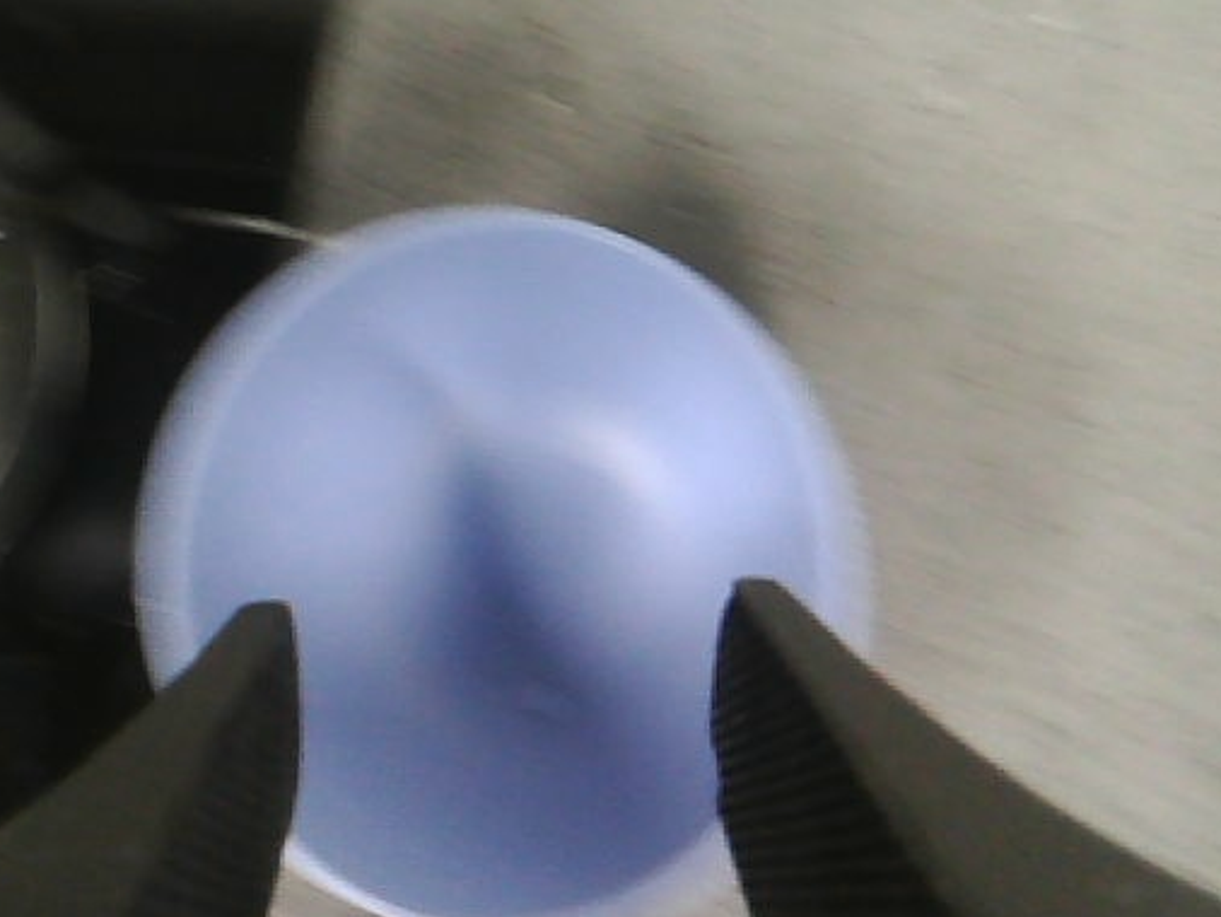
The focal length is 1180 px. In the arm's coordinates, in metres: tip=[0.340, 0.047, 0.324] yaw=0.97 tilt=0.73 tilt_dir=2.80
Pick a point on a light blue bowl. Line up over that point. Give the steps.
Light blue bowl: pixel (488, 435)
Spot straight below the gripper: (684, 731)
Gap right in the image: about -0.046 m
Gap up in the image: about 0.076 m
Image right, in the arm's axes = (cos(yaw), sin(yaw)) = (cos(0.97), sin(0.97)) = (0.565, 0.825)
Image up, in the arm's axes = (-sin(yaw), cos(yaw)) = (-0.825, 0.565)
Move = gap right * image right + gap up * image up = -0.046 * (0.565, 0.825) + 0.076 * (-0.825, 0.565) = (-0.089, 0.005) m
Target = tip + move = (0.340, 0.047) + (-0.089, 0.005) = (0.251, 0.052) m
Distance to move = sqrt((-0.089)^2 + 0.005^2) = 0.089 m
Lined up before the move (within 0.02 m)? 0.089 >= 0.02, so no
